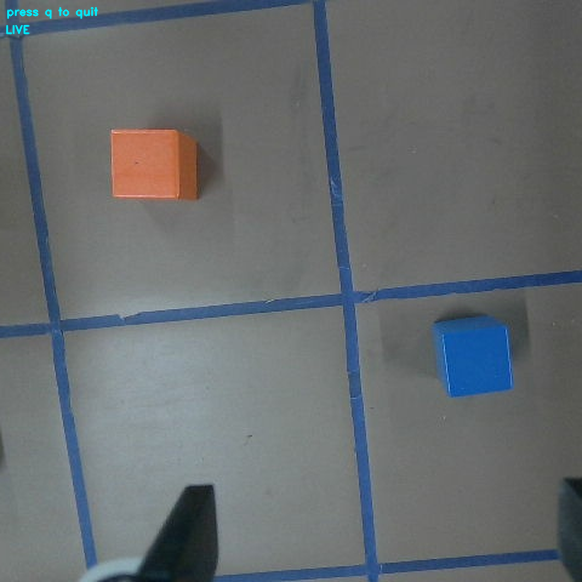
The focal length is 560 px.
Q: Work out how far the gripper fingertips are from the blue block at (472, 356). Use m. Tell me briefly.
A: It's 0.270 m.
